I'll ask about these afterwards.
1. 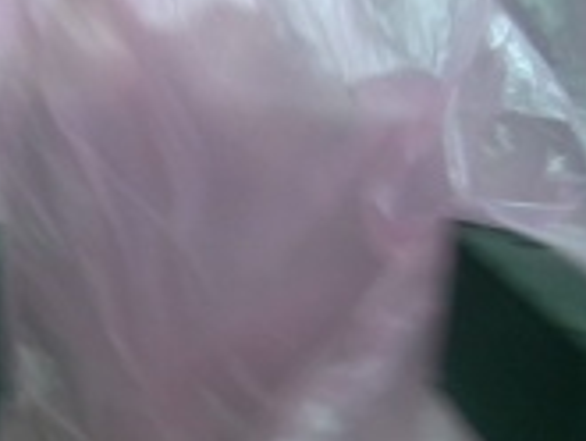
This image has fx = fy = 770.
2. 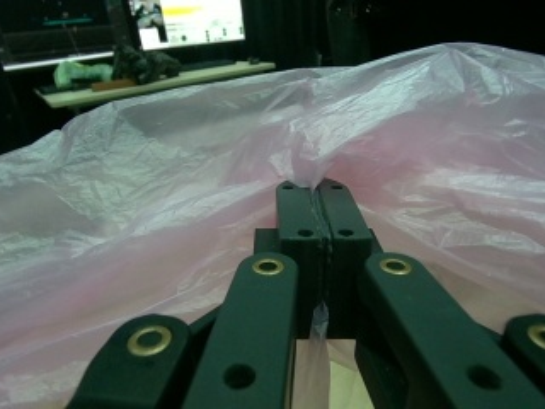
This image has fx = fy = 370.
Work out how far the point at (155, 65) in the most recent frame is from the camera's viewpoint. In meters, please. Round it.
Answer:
1.49
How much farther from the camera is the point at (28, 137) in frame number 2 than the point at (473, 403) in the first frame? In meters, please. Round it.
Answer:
1.32
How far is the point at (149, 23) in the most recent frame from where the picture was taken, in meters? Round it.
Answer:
1.80
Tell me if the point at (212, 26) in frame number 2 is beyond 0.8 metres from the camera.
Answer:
yep
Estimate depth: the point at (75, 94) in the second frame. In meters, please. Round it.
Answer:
1.42
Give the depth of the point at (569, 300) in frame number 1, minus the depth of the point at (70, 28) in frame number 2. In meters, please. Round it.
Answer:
-1.53
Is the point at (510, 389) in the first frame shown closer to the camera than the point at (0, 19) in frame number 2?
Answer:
yep
